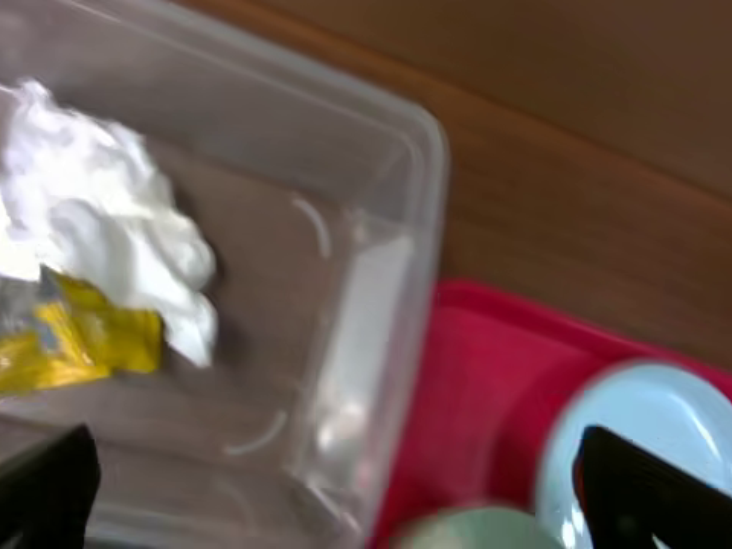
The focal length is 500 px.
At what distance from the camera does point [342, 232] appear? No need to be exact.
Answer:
295 millimeters
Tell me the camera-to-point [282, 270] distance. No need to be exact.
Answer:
279 millimeters
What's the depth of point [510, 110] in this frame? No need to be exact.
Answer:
358 millimeters
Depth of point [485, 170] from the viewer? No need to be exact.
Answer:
341 millimeters
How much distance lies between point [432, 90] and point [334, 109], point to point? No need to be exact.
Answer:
146 millimeters
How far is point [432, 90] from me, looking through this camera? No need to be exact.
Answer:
339 millimeters
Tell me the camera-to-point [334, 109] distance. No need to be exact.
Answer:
216 millimeters
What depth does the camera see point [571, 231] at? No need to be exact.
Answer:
355 millimeters
